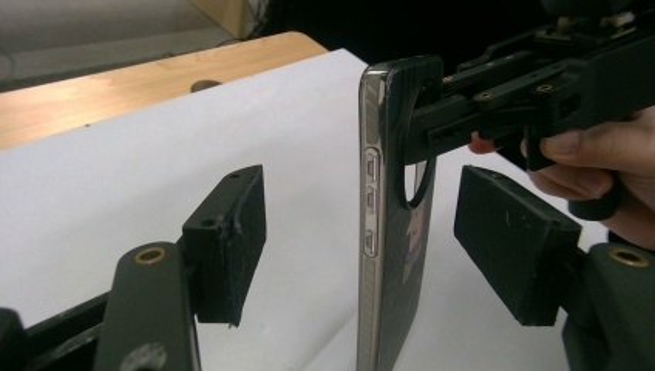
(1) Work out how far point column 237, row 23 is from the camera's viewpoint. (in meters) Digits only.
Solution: 1.820
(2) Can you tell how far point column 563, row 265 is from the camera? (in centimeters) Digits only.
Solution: 7.3
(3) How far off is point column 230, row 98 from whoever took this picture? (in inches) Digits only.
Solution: 15.7
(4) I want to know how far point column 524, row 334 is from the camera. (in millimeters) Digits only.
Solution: 294
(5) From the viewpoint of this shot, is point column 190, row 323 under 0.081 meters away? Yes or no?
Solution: Yes.
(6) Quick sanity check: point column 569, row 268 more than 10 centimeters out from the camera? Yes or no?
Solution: No.
